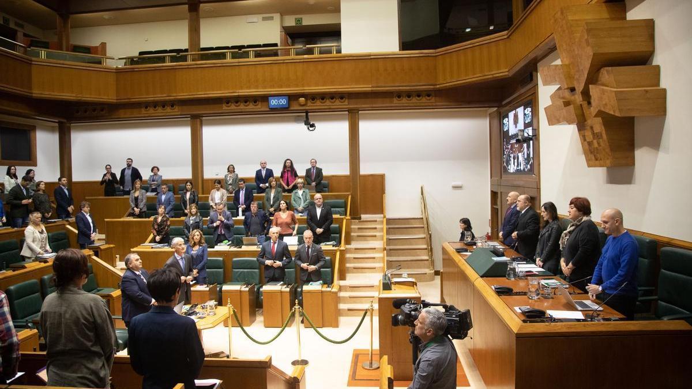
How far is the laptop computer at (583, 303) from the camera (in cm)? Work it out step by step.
Opposite edges: (558, 288), (602, 309)
Real size across the line of sight ≈ 33.9 cm
Apparent size = √((602 − 558)² + (309 − 288)²) = 49 px
Focal length ≈ 460 px
Depth = focal length × real size / apparent size = 460 × 33.9 / 49 = 318.2 cm
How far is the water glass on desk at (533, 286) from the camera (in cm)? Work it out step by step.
Opposite edges: (533, 277), (533, 299)
Real size across the line of sight ≈ 17.3 cm
Apparent size = 299 − 277 = 22 px
Depth = focal length × real size / apparent size = 460 × 17.3 / 22 = 361.7 cm
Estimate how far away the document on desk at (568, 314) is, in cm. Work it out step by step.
Opposite edges: (547, 314), (584, 315)
Real size across the line of sight ≈ 23.6 cm
Apparent size = √((584 − 547)² + (315 − 314)²) = 37 px
Depth = focal length × real size / apparent size = 460 × 23.6 / 37 = 293.4 cm
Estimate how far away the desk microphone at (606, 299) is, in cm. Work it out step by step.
Opposite edges: (590, 297), (632, 297)
Real size across the line of sight ≈ 27.7 cm
Apparent size = 632 − 590 = 42 px
Depth = focal length × real size / apparent size = 460 × 27.7 / 42 = 303.4 cm
